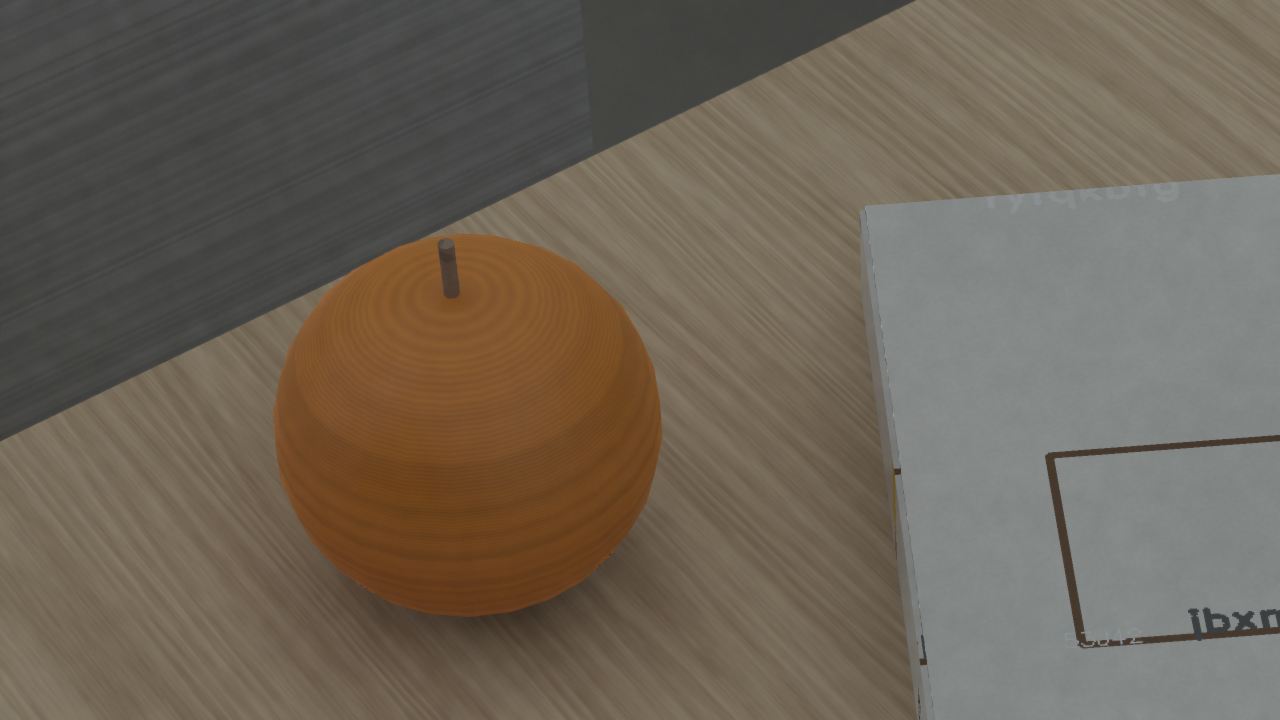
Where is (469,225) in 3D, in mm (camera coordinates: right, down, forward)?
(-30, -24, 714)

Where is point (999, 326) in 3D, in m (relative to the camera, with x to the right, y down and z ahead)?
(0.058, -0.005, 0.657)

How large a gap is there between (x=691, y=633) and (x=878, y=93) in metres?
0.136

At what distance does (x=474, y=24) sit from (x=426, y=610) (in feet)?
1.619

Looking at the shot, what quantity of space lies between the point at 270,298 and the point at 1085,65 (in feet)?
1.399

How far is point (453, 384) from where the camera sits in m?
0.608

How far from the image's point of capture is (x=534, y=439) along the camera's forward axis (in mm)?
609

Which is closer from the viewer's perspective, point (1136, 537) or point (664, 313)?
point (1136, 537)

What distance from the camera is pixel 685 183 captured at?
0.719 meters

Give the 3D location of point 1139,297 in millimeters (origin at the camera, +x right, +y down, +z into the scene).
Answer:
(81, -10, 660)

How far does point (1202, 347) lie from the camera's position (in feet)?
2.133

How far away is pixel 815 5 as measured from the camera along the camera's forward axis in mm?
2085

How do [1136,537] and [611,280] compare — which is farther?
[611,280]

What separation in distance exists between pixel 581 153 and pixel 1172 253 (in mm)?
505

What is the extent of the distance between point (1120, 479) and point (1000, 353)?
0.112 feet

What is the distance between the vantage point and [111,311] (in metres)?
1.087

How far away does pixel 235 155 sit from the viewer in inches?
42.57

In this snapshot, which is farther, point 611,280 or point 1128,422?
point 611,280

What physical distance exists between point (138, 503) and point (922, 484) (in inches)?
5.21

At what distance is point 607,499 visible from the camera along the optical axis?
0.619 meters

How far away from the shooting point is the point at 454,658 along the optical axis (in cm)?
63.9
